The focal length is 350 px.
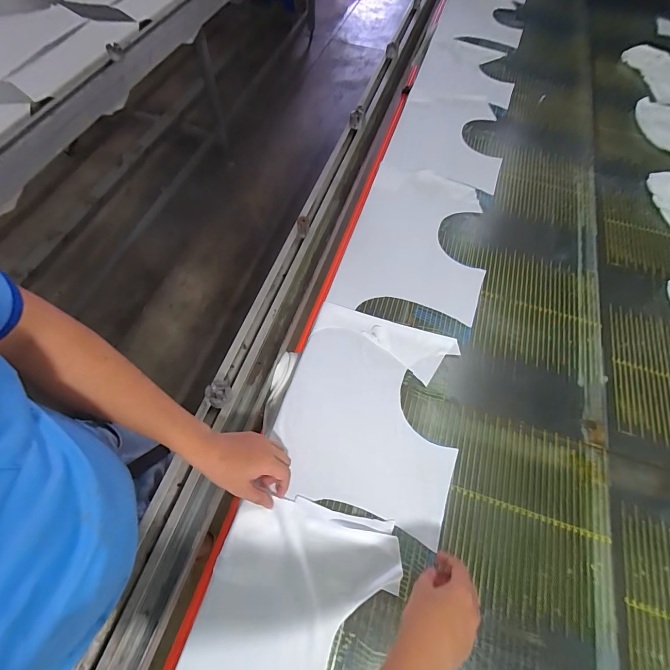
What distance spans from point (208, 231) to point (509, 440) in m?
1.866

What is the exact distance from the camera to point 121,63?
3.508 ft

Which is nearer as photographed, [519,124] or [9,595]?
[9,595]

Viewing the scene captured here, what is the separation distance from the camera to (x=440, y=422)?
60.9 centimetres

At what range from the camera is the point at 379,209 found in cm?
87.8

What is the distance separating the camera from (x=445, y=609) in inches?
15.37

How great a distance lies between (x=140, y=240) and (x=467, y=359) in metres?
1.900

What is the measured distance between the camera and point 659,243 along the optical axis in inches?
32.98

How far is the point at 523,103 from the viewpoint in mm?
1114

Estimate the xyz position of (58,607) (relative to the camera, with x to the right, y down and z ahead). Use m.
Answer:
(-0.214, 0.210, 0.272)

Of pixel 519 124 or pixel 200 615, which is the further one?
pixel 519 124

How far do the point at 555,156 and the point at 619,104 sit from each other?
372mm

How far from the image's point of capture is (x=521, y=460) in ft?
1.955

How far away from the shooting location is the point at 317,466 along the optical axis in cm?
57.7

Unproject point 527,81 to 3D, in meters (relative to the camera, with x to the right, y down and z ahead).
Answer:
(0.631, -0.834, 1.158)

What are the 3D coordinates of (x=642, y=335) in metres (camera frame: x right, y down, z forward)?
(0.621, 0.000, 0.711)

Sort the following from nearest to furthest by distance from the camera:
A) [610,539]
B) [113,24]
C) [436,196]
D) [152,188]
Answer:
[610,539] < [436,196] < [113,24] < [152,188]

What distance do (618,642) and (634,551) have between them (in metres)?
0.125

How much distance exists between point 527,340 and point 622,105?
3.226ft

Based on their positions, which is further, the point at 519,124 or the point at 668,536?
the point at 519,124

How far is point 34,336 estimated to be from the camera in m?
0.347

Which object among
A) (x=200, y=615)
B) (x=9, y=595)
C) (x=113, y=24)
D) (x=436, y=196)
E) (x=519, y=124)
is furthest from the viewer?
(x=113, y=24)

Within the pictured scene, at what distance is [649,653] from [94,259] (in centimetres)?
232.6
